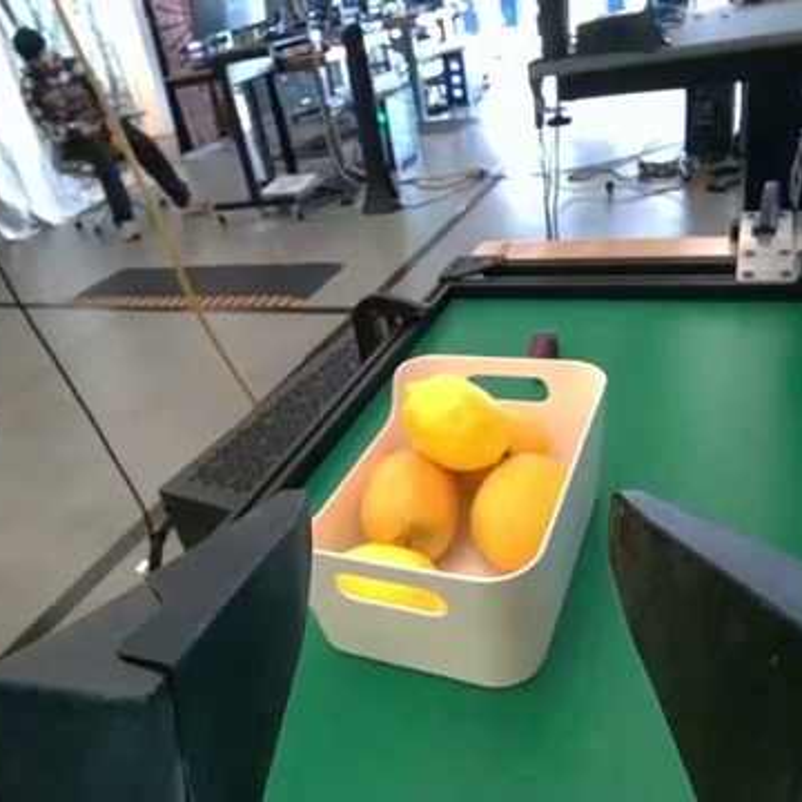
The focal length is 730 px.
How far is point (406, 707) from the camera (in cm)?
35.5
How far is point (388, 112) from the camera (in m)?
4.168
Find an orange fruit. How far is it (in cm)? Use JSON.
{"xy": [411, 491], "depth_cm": 40.8}
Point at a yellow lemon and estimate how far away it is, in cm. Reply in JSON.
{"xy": [366, 589], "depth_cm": 34.7}
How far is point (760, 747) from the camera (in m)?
0.072
